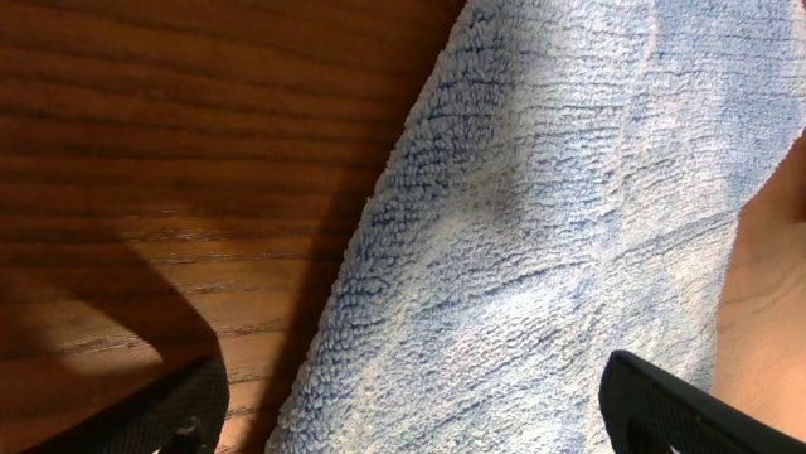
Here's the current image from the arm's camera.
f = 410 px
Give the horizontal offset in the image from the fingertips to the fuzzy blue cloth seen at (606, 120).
Right: 7.6 centimeters.
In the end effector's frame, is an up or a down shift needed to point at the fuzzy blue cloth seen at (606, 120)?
Up.
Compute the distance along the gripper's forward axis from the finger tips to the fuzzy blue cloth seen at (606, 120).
8.6 centimeters.
